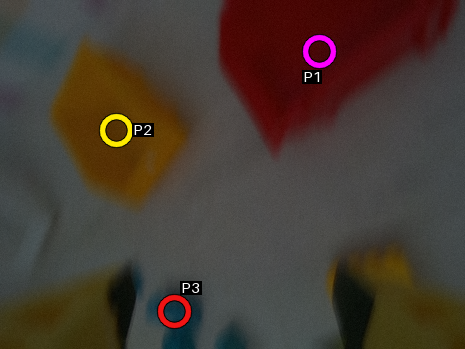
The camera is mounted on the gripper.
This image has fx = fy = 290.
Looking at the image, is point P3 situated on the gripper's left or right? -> The lateral correction needed for point P3 is to the left.
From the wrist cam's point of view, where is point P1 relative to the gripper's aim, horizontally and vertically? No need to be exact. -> Lining the jaws up with point P1 requires a translation of 85 mm to the right and 58 mm up.
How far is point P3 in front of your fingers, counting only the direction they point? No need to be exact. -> The axial distance from the jaws to point P3 is 157 mm.
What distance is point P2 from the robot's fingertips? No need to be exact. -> Measured at the fingertips, my distance to point P2 is 389 mm.
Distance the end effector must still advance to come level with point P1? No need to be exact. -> Along where the gripper points, the separation between its tips and point P1 is 232 mm.
